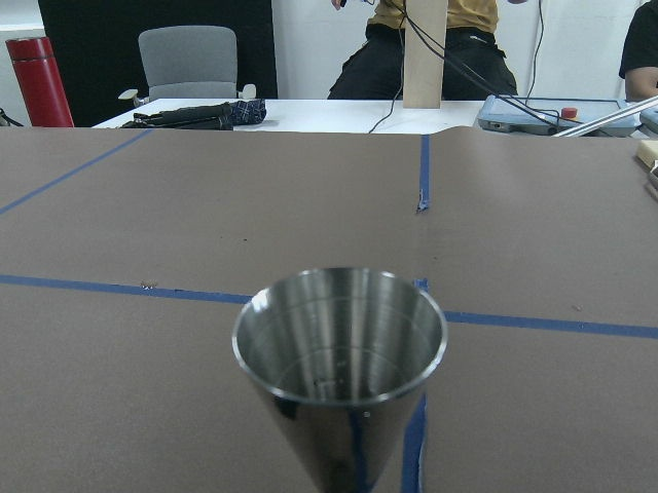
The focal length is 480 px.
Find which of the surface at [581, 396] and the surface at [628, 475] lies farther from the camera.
the surface at [581, 396]
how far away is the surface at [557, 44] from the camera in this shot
approx. 88.1 in
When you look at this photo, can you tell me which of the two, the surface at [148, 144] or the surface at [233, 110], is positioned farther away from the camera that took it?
the surface at [233, 110]
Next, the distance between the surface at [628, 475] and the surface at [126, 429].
approx. 8.9 in
